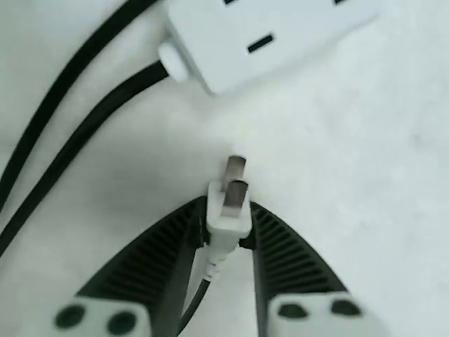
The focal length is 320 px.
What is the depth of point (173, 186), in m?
0.122
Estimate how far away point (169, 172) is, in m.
0.119
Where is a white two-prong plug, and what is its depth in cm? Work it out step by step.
Location: (229, 224)
Edges: (206, 217), (250, 219)
Apparent span = sqrt((250 - 206)^2 + (219 - 217)^2) = 44 px
Physical span ≈ 1.6 cm
Distance = focal length * physical span / apparent span = 320 * 1.6 / 44 = 11.6 cm
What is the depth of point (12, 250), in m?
0.142
